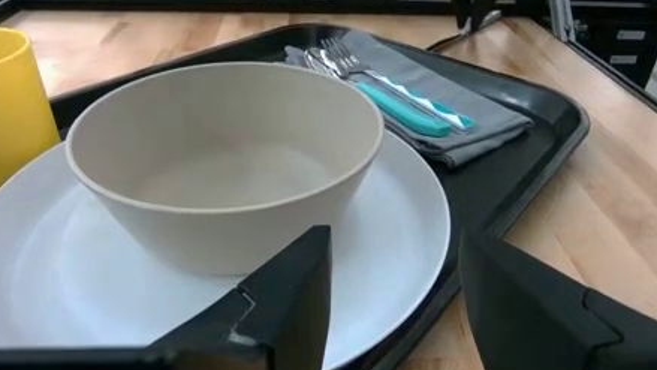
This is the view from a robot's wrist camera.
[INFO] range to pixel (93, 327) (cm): 23.7
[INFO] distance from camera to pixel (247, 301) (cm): 7.1
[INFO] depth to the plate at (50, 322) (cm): 23.4
